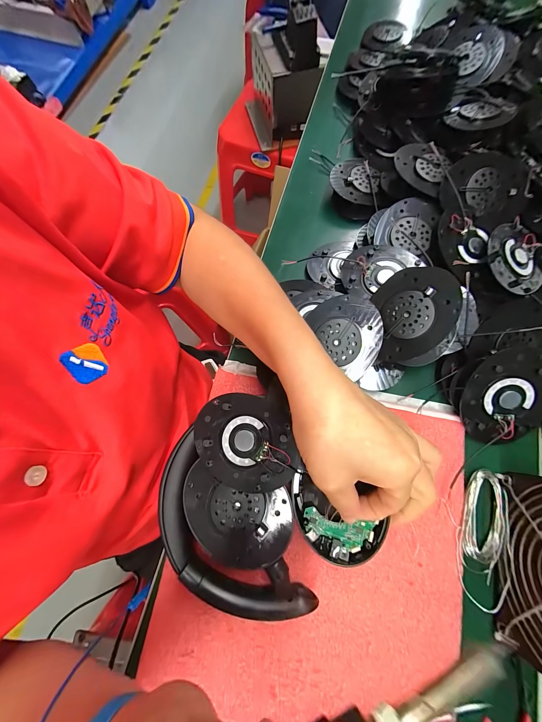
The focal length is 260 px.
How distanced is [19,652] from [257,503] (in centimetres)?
22.6

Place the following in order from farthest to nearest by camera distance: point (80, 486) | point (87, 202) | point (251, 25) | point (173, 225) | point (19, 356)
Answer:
point (251, 25) → point (173, 225) → point (80, 486) → point (87, 202) → point (19, 356)

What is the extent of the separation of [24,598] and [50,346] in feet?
0.577

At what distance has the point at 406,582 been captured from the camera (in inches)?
8.12

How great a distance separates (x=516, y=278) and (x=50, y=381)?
1.260 feet

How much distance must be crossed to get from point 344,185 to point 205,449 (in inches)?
12.41

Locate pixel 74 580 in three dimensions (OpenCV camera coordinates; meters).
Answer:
(-0.402, 0.451, 0.537)

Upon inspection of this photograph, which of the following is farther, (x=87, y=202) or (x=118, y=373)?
(x=118, y=373)

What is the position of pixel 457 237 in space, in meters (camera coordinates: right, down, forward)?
(0.181, -0.119, 0.253)

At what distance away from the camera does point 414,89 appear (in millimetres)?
301

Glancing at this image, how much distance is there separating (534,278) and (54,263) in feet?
1.299

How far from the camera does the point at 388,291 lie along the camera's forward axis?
0.791ft

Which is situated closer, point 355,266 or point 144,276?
point 144,276

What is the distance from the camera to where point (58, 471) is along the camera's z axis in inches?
6.84

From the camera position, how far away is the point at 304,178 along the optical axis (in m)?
0.334

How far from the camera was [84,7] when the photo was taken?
1192mm

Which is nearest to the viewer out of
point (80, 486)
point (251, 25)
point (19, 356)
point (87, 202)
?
point (19, 356)

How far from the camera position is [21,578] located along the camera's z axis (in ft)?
0.557

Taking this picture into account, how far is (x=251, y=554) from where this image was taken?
193 millimetres

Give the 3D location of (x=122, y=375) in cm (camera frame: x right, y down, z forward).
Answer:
(-11.5, 1.1, 20.4)

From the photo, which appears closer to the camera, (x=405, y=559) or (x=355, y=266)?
(x=405, y=559)

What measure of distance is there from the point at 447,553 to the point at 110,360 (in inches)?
11.92

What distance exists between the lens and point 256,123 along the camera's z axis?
2.425 feet
